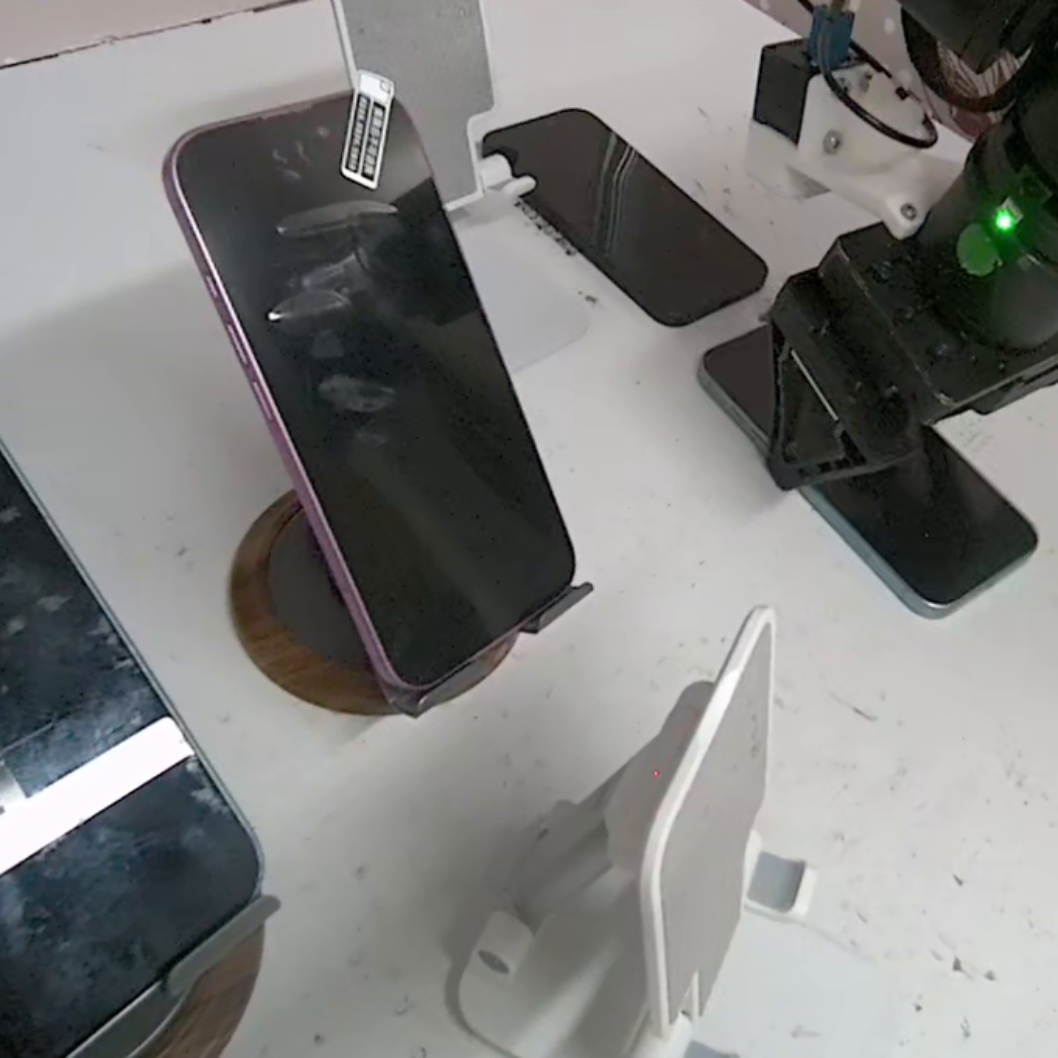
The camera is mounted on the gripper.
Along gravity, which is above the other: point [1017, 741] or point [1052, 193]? It's point [1052, 193].
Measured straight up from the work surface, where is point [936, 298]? Its height is 100 millimetres.
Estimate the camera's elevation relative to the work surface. The camera is at 284 millimetres.
